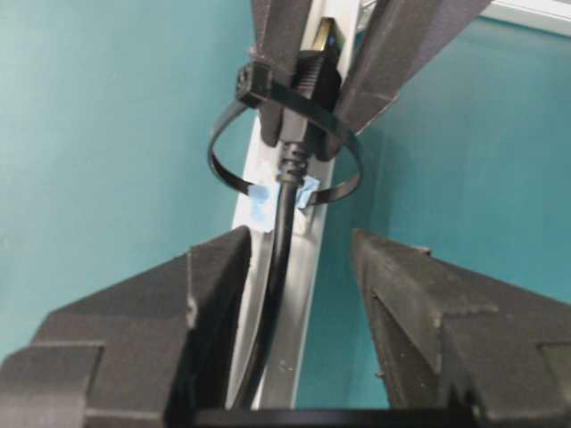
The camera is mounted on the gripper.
What's the camera depth reading for the bar at x=307, y=293?
(A) 104 mm (B) 184 mm

(B) 184 mm

How far from the camera would you say pixel x=15, y=300 is?
(A) 456 mm (B) 201 mm (C) 133 mm (D) 303 mm

(B) 201 mm

Pixel x=321, y=185 vs pixel x=465, y=237: is the first one farther from the camera?
(A) Yes (B) No

(B) No

Who's closer to the camera, pixel x=402, y=43 or pixel x=40, y=282?
(A) pixel x=402, y=43 (B) pixel x=40, y=282

(A) pixel x=402, y=43

What's the depth of pixel x=181, y=154 in this frame?
(A) 225 mm (B) 378 mm (C) 134 mm

(A) 225 mm

How far does pixel x=566, y=152 lie from the point of view of this shot?
(A) 240 mm (B) 139 mm

(A) 240 mm

How far is pixel x=402, y=43 to the bar at x=307, y=293?
(A) 82 mm (B) 145 mm

(A) 82 mm

Based on this photo, what's the distance between pixel x=40, y=282 and pixel x=321, y=185?
(A) 104 mm (B) 52 mm

(A) 104 mm

